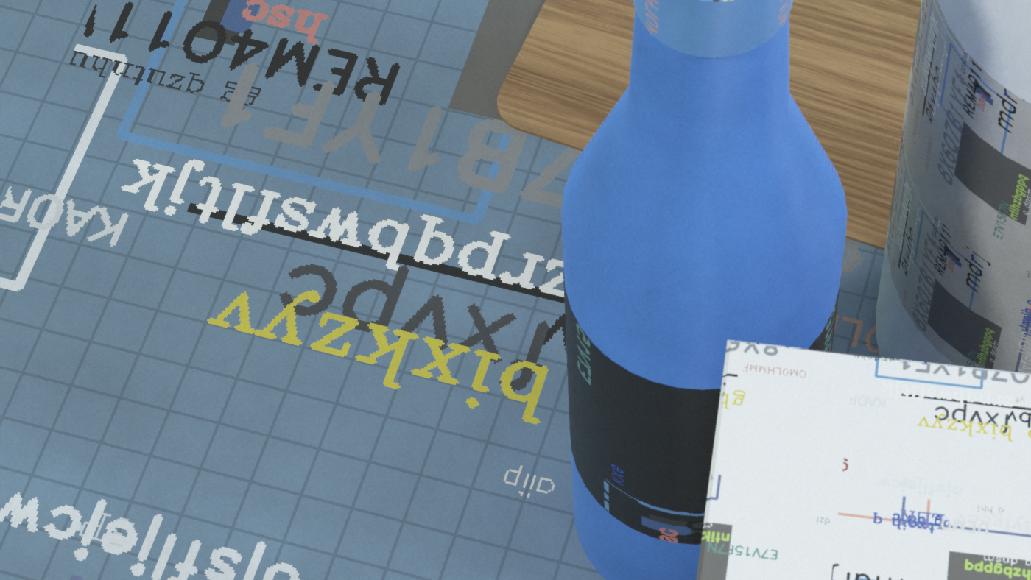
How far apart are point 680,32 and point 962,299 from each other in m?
0.168

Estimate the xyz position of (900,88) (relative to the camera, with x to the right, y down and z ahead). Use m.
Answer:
(0.106, -0.055, 0.763)

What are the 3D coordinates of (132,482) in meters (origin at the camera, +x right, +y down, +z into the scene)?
(-0.098, 0.049, 0.710)

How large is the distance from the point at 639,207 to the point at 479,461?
0.171m

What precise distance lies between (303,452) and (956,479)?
0.240 meters

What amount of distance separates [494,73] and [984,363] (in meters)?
0.179

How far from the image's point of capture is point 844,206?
1.900 feet

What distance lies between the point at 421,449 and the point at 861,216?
0.135 meters

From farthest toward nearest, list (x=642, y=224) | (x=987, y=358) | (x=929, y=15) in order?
(x=987, y=358), (x=929, y=15), (x=642, y=224)

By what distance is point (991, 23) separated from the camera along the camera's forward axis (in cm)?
56.3

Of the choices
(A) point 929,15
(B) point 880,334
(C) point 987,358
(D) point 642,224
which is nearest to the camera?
(D) point 642,224

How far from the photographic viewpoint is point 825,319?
59.1cm

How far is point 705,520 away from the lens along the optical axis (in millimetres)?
513

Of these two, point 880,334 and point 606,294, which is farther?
point 880,334

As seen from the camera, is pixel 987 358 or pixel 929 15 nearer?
pixel 929 15

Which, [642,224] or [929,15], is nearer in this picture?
[642,224]

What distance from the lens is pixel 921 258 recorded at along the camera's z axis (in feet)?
2.147

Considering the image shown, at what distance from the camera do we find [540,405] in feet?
2.352

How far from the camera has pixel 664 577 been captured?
2.195ft

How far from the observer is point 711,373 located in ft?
1.905

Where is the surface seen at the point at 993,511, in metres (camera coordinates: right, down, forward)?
(0.088, 0.041, 0.511)

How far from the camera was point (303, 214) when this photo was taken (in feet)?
2.460

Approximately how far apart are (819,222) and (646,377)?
5.2 cm
